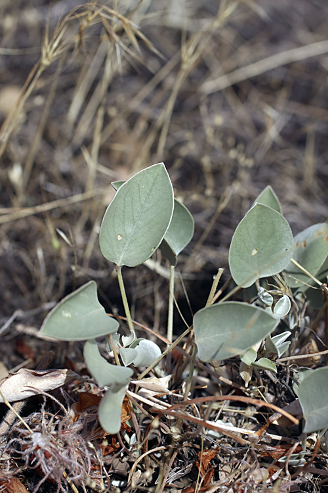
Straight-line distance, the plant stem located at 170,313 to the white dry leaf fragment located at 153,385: 3.4 centimetres.
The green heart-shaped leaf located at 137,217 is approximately 2.2 centimetres in width.
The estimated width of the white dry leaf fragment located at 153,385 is 0.7 centimetres.
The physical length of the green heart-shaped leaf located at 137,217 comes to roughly 3.9 centimetres.
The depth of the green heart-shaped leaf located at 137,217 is 22.2 centimetres.
